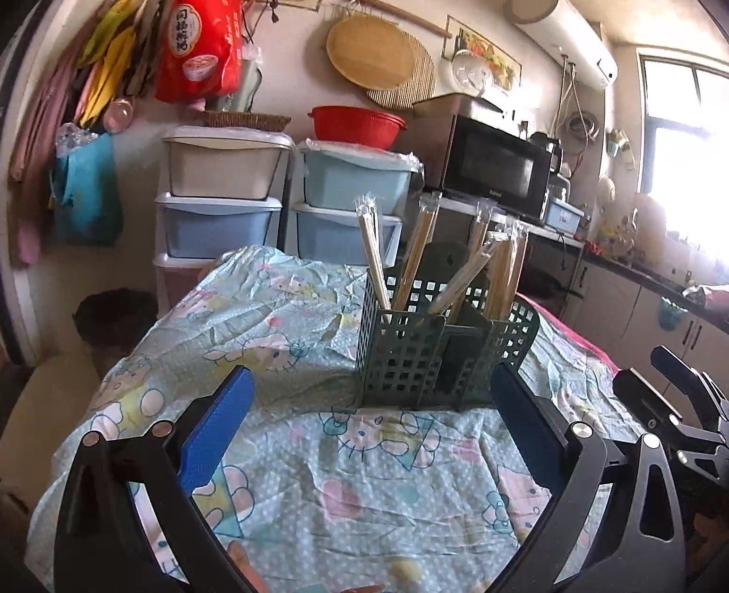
Question: Which is nearer to the camera, would you say: the spot at pixel x=435, y=123 or the spot at pixel x=482, y=362?
Answer: The spot at pixel x=482, y=362

Question: Tell me how far into the scene the spot at pixel x=324, y=489 sits, measured from the camera. Answer in centimetres. Round it.
Answer: Roughly 18 centimeters

Question: Camera distance of the spot at pixel x=595, y=425, in centimetres? Round it.
Answer: Roughly 25 centimeters

Question: Find the distance between the spot at pixel x=208, y=370 and the camera. Answer in centimetres. Round it.
Answer: Roughly 26 centimeters

Question: At what distance from the camera does the spot at pixel x=142, y=347 appear, in centimetres? Round it.
Answer: Roughly 27 centimeters

Question: How far away does the spot at pixel x=151, y=174 sit from the point where this was shot, in centimetres? Round it.
Answer: Roughly 73 centimeters

Question: What's the spatial distance between the spot at pixel x=595, y=425 and the spot at pixel x=142, y=347, in centimetres? Round it.
Answer: Roughly 56 centimeters

